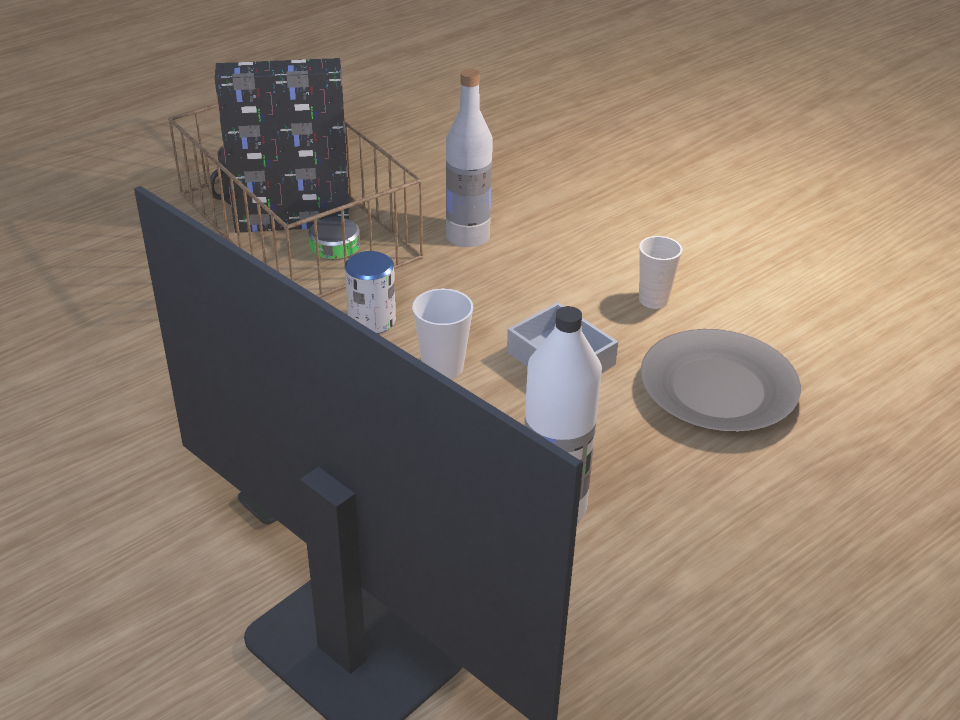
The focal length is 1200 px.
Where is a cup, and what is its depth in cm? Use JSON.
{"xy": [657, 270], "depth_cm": 185.0}
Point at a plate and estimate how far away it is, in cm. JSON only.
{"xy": [720, 380], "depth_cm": 176.6}
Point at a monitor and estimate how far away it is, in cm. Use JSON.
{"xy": [371, 486], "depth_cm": 116.3}
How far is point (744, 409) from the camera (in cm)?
171.7
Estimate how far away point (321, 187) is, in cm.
201.8
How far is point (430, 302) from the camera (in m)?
1.750
